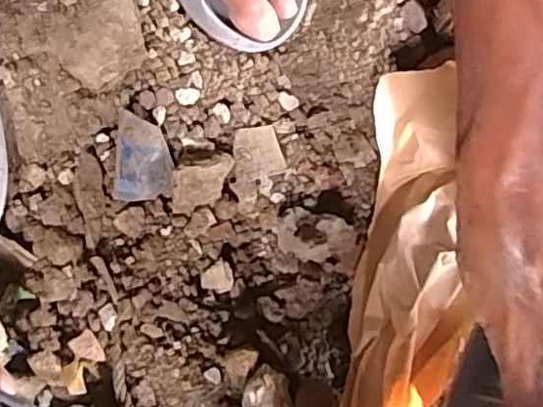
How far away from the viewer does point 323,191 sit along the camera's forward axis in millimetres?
490

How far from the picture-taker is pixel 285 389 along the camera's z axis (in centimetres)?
42.9

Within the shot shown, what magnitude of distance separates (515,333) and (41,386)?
0.976 feet

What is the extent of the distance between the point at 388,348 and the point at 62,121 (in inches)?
10.46

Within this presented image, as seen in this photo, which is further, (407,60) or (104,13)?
(407,60)

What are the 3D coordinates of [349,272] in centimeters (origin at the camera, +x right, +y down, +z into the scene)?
(5.3, 4.8, 47.2)

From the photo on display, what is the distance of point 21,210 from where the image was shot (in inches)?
16.88

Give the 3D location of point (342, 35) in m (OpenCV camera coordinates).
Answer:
(0.055, -0.134, 0.505)

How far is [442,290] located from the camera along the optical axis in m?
0.442

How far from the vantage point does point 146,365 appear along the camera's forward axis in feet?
1.397

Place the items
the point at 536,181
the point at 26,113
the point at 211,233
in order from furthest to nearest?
the point at 211,233 > the point at 26,113 > the point at 536,181

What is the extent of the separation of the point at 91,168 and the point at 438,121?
251 mm

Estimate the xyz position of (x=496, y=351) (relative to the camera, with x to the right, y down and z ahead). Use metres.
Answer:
(0.100, 0.066, 0.311)

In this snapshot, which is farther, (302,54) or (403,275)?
(302,54)

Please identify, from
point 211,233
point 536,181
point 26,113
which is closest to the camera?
point 536,181

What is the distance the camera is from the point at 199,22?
0.486 meters

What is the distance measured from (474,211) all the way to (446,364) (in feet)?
0.573

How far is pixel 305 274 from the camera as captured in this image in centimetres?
46.2

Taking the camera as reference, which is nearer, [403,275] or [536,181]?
[536,181]

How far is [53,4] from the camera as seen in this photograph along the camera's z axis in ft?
1.370

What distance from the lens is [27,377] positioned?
41.9 centimetres

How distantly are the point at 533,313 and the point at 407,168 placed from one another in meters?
0.204
